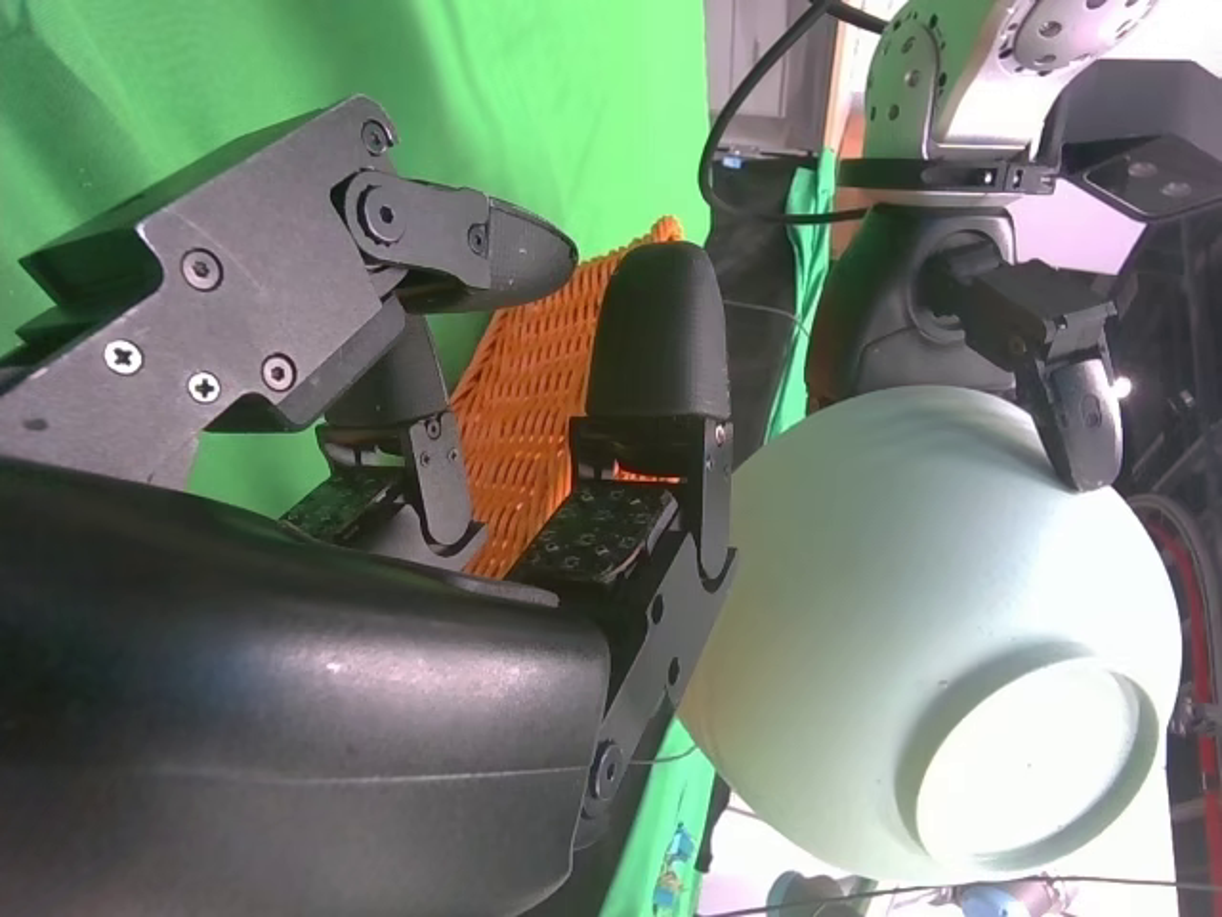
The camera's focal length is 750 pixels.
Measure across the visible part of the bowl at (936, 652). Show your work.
Real span ≈ 16.7 cm
Edge pixels: (887, 880), (1000, 400)
Span in pixels = sqrt((1000 - 887)^2 + (880 - 400)^2) = 493 px
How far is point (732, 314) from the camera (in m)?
1.122
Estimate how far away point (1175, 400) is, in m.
4.160
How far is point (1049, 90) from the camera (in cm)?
24.5
